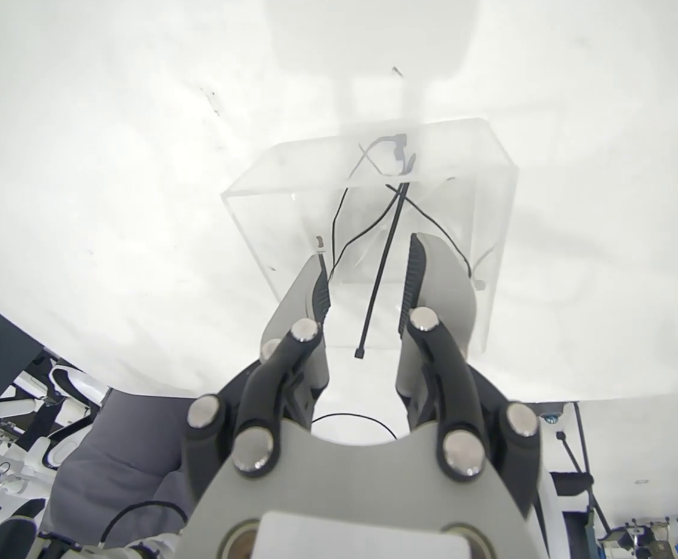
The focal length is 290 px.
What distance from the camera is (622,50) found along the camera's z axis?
0.243 ft

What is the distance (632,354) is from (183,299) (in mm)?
319

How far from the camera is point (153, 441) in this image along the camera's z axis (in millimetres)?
540

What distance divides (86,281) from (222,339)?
4.93 inches

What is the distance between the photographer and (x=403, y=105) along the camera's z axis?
0.10 meters

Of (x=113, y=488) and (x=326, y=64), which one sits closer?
(x=326, y=64)

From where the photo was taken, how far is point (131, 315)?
0.27 m

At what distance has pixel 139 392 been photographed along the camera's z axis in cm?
45.2

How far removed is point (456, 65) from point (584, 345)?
186mm

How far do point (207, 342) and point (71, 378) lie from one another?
224.5 cm

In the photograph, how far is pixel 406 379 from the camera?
88 mm

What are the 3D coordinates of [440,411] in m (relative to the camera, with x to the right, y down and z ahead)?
(0.024, 0.031, 0.067)

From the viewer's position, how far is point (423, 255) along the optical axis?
0.11 m

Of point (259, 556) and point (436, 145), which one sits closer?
point (259, 556)

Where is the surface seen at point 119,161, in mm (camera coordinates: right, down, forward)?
(-115, -62, 146)

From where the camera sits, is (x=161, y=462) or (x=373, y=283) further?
(x=161, y=462)

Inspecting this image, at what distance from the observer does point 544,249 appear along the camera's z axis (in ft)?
0.43
